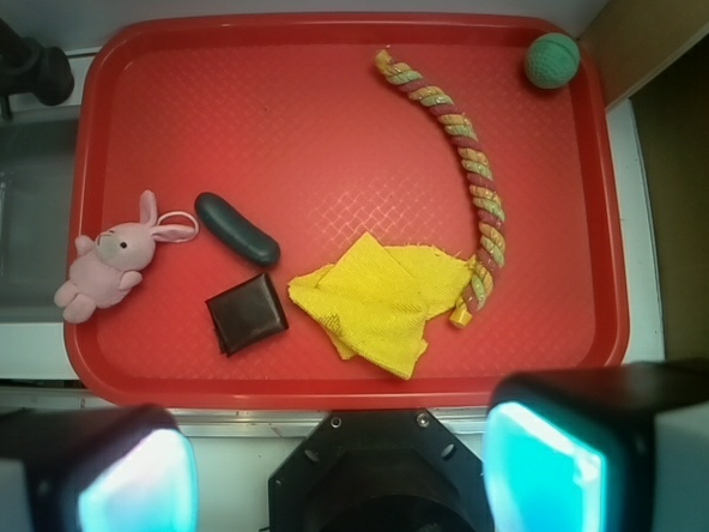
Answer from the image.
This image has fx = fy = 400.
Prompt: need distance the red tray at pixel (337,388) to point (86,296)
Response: They're about 183 millimeters apart.

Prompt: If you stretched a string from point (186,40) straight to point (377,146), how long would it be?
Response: Roughly 176 millimeters in a straight line.

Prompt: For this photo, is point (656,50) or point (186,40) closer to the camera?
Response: Point (656,50), by the look of it.

